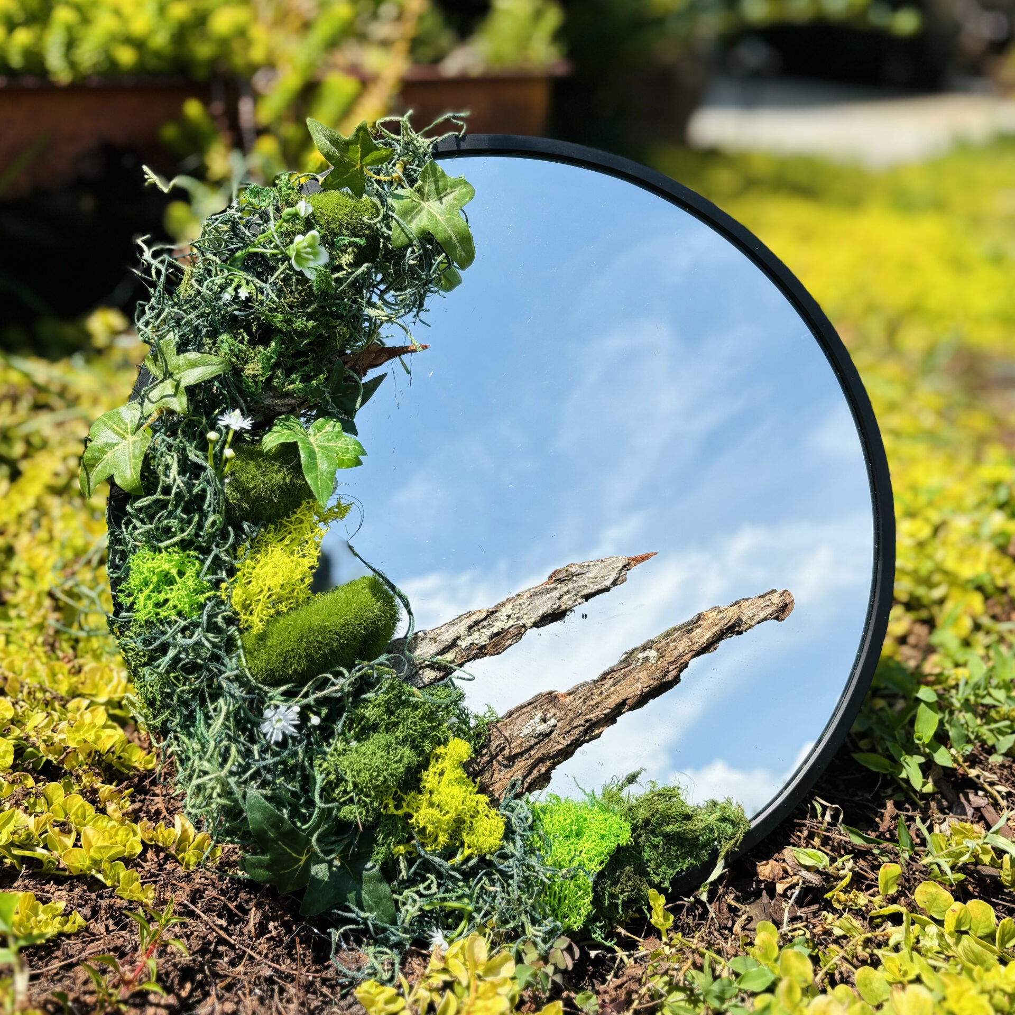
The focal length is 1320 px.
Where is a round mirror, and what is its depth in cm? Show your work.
Position in the image: (634, 462)
Edge pixels: (477, 137), (792, 802)
Apparent size = sqrt((792 - 477)^2 + (802 - 137)^2) = 736 px
Real size: about 28.7 cm
Depth = focal length * real size / apparent size = 1320 * 28.7 / 736 = 51.5 cm
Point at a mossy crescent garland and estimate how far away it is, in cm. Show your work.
Position in the image: (252, 551)
Edge pixels: (228, 210), (428, 935)
Apparent size = sqrt((428 - 228)^2 + (935 - 210)^2) = 752 px
Real size: about 27.0 cm
Depth = focal length * real size / apparent size = 1320 * 27.0 / 752 = 47.4 cm
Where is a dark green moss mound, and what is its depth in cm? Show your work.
Position in the image: (391, 748)
Edge pixels: (338, 815), (442, 687)
Apparent size = sqrt((442 - 338)^2 + (815 - 687)^2) = 165 px
Real size: about 5.8 cm
Depth = focal length * real size / apparent size = 1320 * 5.8 / 165 = 46.4 cm
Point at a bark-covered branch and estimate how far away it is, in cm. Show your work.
Position in the image: (609, 695)
Edge pixels: (472, 774), (786, 592)
Apparent size = sqrt((786 - 472)^2 + (774 - 592)^2) = 363 px
Real size: about 13.7 cm
Depth = focal length * real size / apparent size = 1320 * 13.7 / 363 = 49.8 cm
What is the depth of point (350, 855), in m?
0.47
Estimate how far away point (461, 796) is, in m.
0.47
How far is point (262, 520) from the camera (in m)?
0.48
